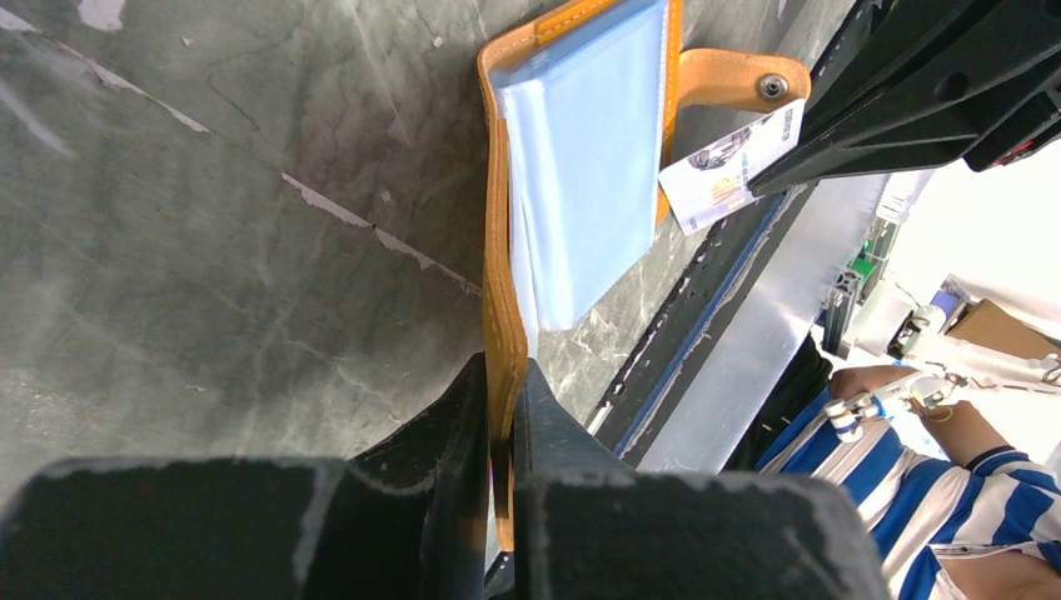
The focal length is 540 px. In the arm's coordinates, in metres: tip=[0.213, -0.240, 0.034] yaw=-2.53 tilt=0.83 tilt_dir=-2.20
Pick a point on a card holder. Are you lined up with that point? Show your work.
Card holder: pixel (539, 63)
Going straight down, the gripper lands at: (443, 320)
Offset right in the picture ≈ 0.023 m
Offset up in the picture ≈ 0.073 m
Picture right, in the arm's axes = (cos(yaw), sin(yaw)) = (cos(-2.53), sin(-2.53)) = (-0.819, -0.574)
Picture up, in the arm's axes = (-sin(yaw), cos(yaw)) = (0.574, -0.819)
Move = offset right · picture right + offset up · picture up = 0.023 · (-0.819, -0.574) + 0.073 · (0.574, -0.819) = (0.023, -0.073) m
Target = tip + move = (0.213, -0.240) + (0.023, -0.073) = (0.236, -0.313) m
Length of the move = √(0.023² + (-0.073)²) = 0.077 m
Lined up (within 0.02 m)? 0.077 ≥ 0.02, so no
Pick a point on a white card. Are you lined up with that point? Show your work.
White card: pixel (705, 180)
Going straight down, the gripper lands at: (443, 320)
Offset right in the picture ≈ 0.120 m
Offset up in the picture ≈ 0.013 m
Picture right, in the arm's axes = (cos(yaw), sin(yaw)) = (cos(-2.53), sin(-2.53)) = (-0.819, -0.574)
Picture up, in the arm's axes = (-sin(yaw), cos(yaw)) = (0.574, -0.819)
Move = offset right · picture right + offset up · picture up = 0.120 · (-0.819, -0.574) + 0.013 · (0.574, -0.819) = (-0.091, -0.080) m
Target = tip + move = (0.213, -0.240) + (-0.091, -0.080) = (0.122, -0.320) m
Length of the move = √((-0.091)² + (-0.080)²) = 0.121 m
Lined up (within 0.02 m)? 0.121 ≥ 0.02, so no
